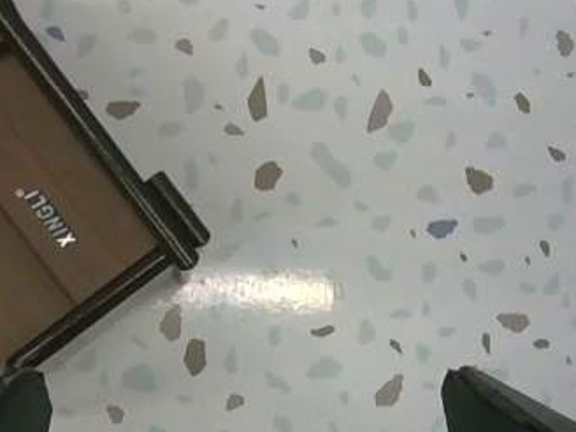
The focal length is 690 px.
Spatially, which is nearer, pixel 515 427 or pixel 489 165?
pixel 515 427

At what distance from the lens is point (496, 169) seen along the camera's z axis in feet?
1.440

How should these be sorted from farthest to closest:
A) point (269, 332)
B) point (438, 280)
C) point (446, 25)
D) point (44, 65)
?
point (446, 25), point (438, 280), point (269, 332), point (44, 65)

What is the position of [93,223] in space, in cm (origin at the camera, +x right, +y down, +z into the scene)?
(-7.2, 0.3, 25.5)

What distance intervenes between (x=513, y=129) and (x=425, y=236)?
3.55 inches

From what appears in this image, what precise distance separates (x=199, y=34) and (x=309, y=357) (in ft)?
0.653

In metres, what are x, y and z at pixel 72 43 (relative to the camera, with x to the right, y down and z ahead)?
(-0.123, -0.098, 0.399)

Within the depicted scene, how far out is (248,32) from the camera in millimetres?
421

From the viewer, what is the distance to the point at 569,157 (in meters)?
0.451

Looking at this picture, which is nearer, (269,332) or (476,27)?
(269,332)

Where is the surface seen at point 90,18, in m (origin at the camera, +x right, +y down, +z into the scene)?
(-0.114, -0.112, 0.403)

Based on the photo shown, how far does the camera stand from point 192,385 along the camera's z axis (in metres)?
0.381

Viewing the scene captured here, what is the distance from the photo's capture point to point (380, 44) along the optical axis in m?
0.437

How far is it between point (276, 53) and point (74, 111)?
0.201 metres

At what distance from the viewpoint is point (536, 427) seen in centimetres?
10.3

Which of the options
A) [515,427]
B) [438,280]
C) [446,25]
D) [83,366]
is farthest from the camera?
[446,25]

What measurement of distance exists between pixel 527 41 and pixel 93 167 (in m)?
0.313

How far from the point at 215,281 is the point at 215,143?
80 mm

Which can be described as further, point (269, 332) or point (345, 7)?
point (345, 7)

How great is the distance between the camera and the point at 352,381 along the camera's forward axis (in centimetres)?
39.9

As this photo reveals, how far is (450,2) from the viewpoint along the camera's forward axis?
0.451 metres

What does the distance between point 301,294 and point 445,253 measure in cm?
9.3

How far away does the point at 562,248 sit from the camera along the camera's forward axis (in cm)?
44.0
